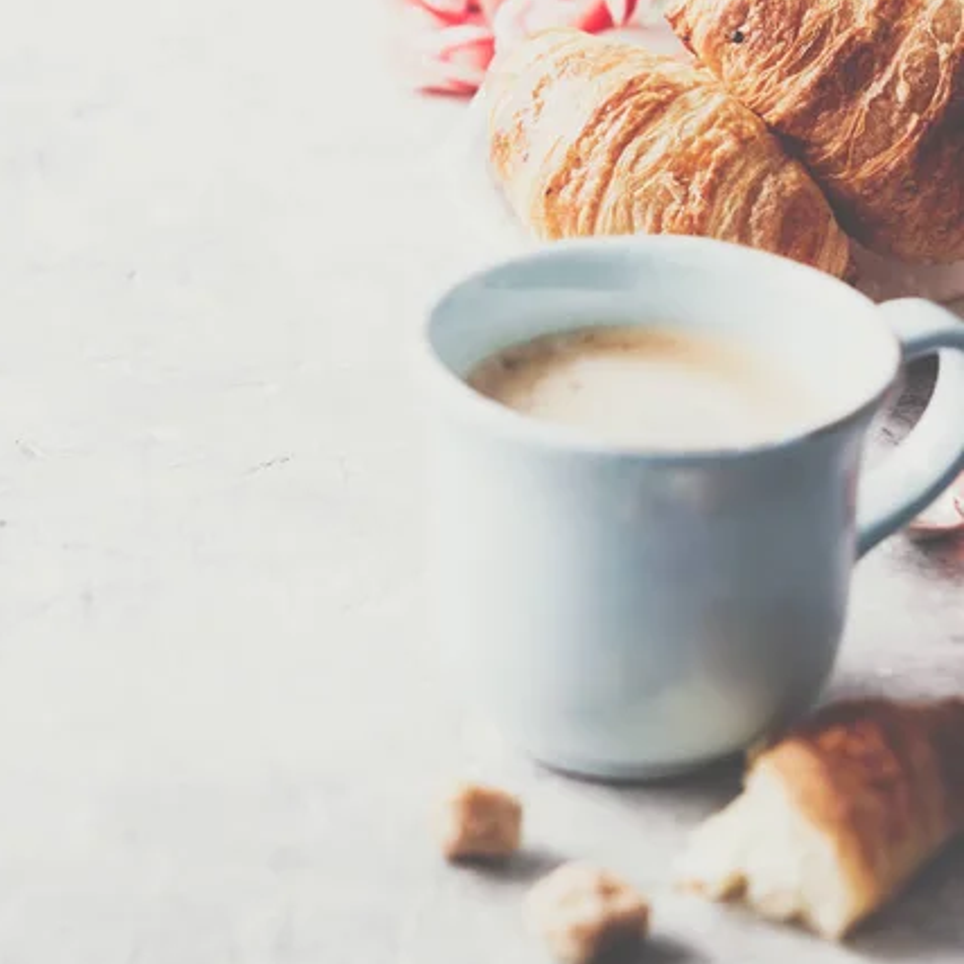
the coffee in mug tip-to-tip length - 6.8 centimetres.
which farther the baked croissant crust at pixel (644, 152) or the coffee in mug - The baked croissant crust.
